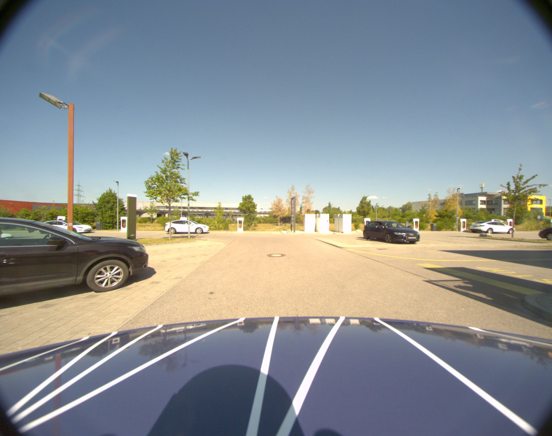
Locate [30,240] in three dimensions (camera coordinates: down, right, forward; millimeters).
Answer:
(347, -4305, 3384)

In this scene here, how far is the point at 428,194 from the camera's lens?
51348 millimetres

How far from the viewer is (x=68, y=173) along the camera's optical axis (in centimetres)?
740

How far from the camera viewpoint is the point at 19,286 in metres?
3.28

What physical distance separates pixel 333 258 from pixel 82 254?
7.38 metres

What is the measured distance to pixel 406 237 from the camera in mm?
11452

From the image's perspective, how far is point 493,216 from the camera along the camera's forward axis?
7700 centimetres

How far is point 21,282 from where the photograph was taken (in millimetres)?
3279

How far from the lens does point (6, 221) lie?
81.0ft

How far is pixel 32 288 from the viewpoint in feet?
11.1

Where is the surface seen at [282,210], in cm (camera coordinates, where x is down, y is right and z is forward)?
(-212, 110, 4130)

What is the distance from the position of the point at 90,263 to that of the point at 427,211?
62.1 metres

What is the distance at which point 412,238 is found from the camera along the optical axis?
11518mm

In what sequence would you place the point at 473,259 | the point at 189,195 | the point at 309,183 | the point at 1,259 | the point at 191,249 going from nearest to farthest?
the point at 1,259
the point at 473,259
the point at 191,249
the point at 189,195
the point at 309,183

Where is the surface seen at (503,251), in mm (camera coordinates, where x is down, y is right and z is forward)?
(1536, 11156, 9552)

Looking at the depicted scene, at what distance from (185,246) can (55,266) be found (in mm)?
8204

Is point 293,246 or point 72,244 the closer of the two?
point 72,244

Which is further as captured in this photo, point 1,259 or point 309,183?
point 309,183

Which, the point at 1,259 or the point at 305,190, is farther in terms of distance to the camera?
the point at 305,190

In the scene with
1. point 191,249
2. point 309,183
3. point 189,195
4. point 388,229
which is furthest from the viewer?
point 309,183

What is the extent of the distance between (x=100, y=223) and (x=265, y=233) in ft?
67.3

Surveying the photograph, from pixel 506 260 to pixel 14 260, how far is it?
13789 mm

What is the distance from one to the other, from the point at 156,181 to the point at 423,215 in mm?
69765
